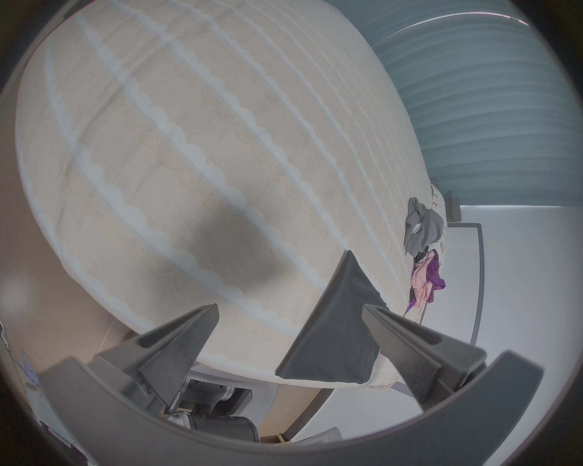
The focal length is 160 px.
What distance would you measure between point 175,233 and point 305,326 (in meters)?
0.201

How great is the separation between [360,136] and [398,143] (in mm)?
337

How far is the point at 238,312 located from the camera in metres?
0.151

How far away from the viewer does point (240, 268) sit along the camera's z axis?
6.02 inches

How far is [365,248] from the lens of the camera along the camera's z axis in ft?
0.970

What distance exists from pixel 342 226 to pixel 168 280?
0.790 ft

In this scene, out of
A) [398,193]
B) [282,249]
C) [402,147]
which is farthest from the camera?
[402,147]

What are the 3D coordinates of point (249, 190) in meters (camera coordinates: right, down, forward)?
(-0.043, -0.045, 0.157)

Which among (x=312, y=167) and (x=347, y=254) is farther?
(x=347, y=254)

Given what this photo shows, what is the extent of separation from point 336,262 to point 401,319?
7.16 inches

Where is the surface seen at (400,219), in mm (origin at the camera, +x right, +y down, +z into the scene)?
(346, -47, 434)

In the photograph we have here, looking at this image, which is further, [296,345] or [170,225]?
[296,345]

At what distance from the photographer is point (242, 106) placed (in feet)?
0.473

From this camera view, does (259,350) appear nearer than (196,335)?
No

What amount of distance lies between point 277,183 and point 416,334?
17.7cm

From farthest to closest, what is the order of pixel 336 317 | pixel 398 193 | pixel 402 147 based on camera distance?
pixel 402 147 → pixel 398 193 → pixel 336 317

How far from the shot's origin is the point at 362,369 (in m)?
0.309

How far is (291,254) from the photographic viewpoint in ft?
0.623

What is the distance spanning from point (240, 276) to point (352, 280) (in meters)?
0.188

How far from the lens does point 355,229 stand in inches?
10.67

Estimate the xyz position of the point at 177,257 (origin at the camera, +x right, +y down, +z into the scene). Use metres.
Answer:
(-0.098, 0.020, 0.118)

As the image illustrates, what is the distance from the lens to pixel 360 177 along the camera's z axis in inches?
11.07

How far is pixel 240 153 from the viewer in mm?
148
